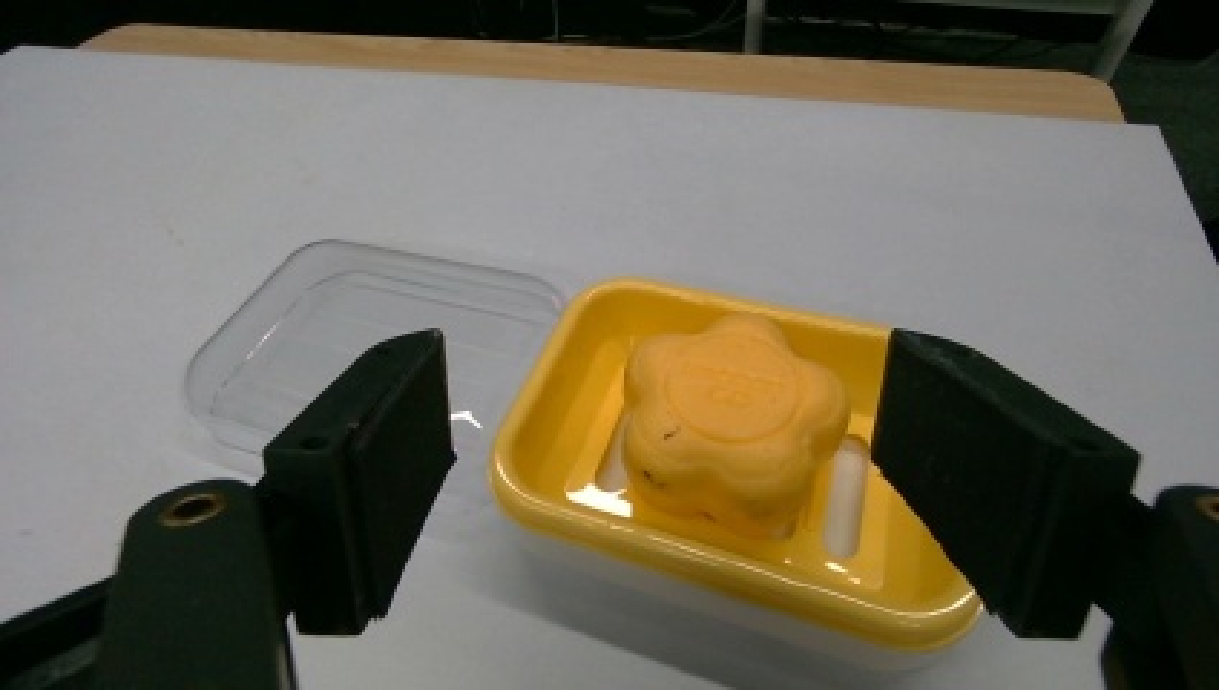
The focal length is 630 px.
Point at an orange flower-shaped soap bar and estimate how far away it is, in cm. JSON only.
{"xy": [737, 409], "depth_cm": 16.5}
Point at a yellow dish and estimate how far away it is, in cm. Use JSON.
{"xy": [570, 478], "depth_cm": 19.6}
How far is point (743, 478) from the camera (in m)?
0.15
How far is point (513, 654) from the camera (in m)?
0.17
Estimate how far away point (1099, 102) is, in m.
0.36
